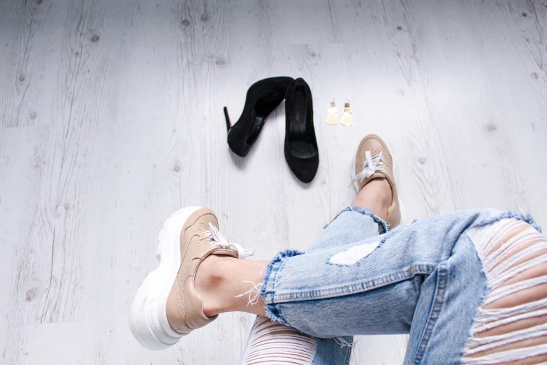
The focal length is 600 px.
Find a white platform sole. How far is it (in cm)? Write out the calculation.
Location: (160, 289)
Endpoints: (146, 347), (178, 210)
Size in the image = sqrt((178 - 146)**2 + (347 - 210)**2) = 141 px
Real size ~ 24.2 cm
Depth = focal length * real size / size in the image = 600 * 24.2 / 141 = 103.0 cm
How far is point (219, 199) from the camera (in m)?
1.309
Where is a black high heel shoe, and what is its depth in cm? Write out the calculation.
Location: (300, 131)
Endpoints: (297, 78), (304, 182)
Size in the image = sqrt((304 - 297)**2 + (182 - 78)**2) = 104 px
Real size ~ 23.4 cm
Depth = focal length * real size / size in the image = 600 * 23.4 / 104 = 135.0 cm
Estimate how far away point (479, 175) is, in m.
1.344
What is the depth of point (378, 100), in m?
1.431
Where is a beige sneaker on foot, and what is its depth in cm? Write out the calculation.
Location: (175, 278)
Endpoints: (147, 348), (207, 210)
Size in the image = sqrt((207 - 147)**2 + (348 - 210)**2) = 150 px
Real size ~ 25.9 cm
Depth = focal length * real size / size in the image = 600 * 25.9 / 150 = 103.6 cm
